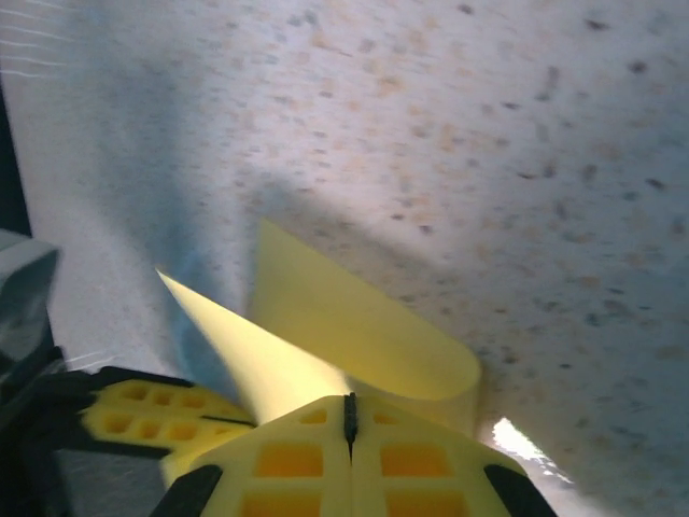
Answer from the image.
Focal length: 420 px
Farther one, the spot at pixel [135, 363] or the paper seen at [345, 323]? When the spot at pixel [135, 363] and the paper seen at [345, 323] are compared by camera distance, the farther is the spot at pixel [135, 363].
How far into the scene is the spot at pixel [165, 167], counting from the camera? Answer in millimetres. Seen from the camera, the spot at pixel [165, 167] lies at a depth of 197 mm.
What's nearer the camera in this picture, the spot at pixel [61, 449] or the spot at pixel [521, 368]? Comparing the spot at pixel [61, 449] with the spot at pixel [521, 368], the nearer to the camera is the spot at pixel [521, 368].
Please estimate how far the spot at pixel [660, 382] lies from the paper seen at [345, 323]. Answer in millimetres. Going straight from the spot at pixel [660, 382] to the paper seen at [345, 323] covers 76 mm.
How far off is the spot at pixel [357, 91] from whoever took this picture? Answer in millimetres. The distance from the camera to the spot at pixel [357, 91] is 102 mm.
Along the viewing direction, how far away is the spot at pixel [130, 349]? Answer in millimetres. Seen from the camera, the spot at pixel [130, 349] lies at a depth of 304 mm.
the depth at the spot at pixel [660, 382]? Answer in millimetres. The distance between the lens and the spot at pixel [660, 382] is 68 mm.
